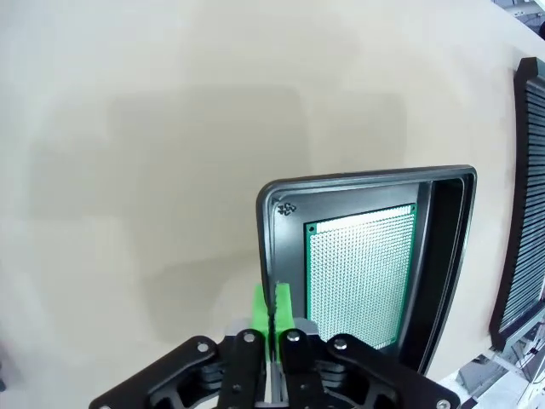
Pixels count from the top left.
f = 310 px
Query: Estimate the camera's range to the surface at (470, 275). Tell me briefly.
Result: Close to 35.6 centimeters.
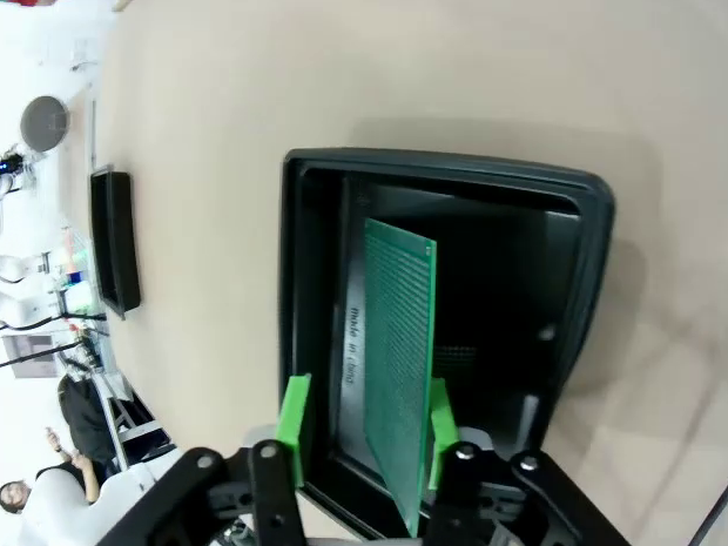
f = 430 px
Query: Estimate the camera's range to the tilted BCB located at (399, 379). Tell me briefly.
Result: Close to 16.4 centimeters.
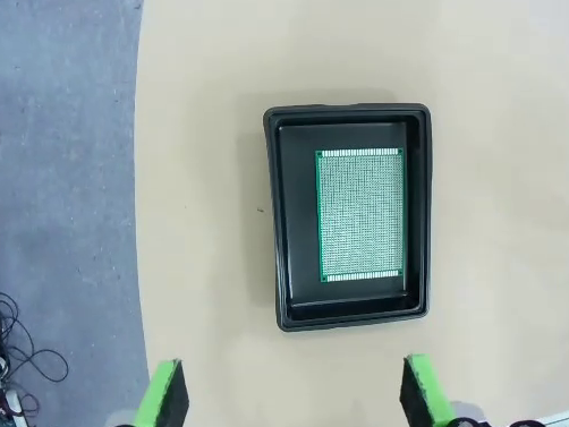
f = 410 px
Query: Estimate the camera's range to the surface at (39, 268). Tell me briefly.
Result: Close to 121.7 centimeters.
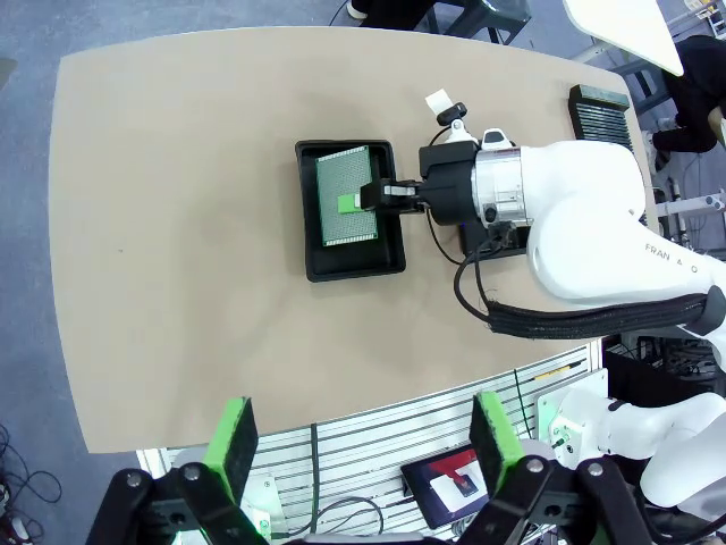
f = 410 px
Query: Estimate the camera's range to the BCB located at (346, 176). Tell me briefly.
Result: Close to 50.8 centimeters.
